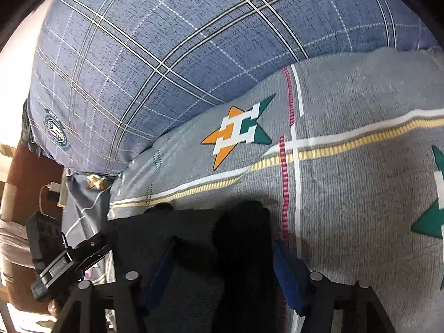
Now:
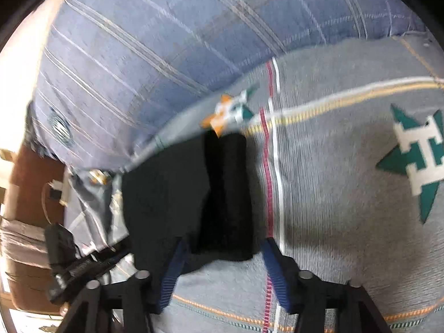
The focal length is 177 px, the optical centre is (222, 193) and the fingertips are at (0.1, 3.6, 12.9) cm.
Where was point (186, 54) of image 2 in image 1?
[188, 54]
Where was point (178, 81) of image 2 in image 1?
[178, 85]
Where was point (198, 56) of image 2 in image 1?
[202, 56]
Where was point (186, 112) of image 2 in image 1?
[188, 122]
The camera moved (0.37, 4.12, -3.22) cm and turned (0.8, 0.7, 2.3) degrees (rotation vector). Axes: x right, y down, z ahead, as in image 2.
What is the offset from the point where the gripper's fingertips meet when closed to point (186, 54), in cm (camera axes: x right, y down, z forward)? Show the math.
Match in image 1: (188, 54)
Lens distortion: too large to triangulate
Depth by eye: about 20.6 cm
Right of the camera: about -5.6 cm
Down from the camera: about -21.4 cm
From the fingertips = (right, down, depth) - fingertips = (-5.6, -21.4, 20.6) - (0.1, 3.6, 12.9) = (-5.7, -25.0, 7.7) cm
Between the fingers? no
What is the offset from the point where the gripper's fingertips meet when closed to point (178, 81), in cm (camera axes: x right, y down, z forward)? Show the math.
Match in image 1: (178, 85)
Lens distortion: too large to triangulate
Depth by eye: about 25.1 cm
Right of the camera: about -7.6 cm
Down from the camera: about -19.2 cm
From the fingertips = (right, down, depth) - fingertips = (-7.6, -19.2, 25.1) - (0.1, 3.6, 12.9) = (-7.7, -22.8, 12.2) cm
Between the fingers? no
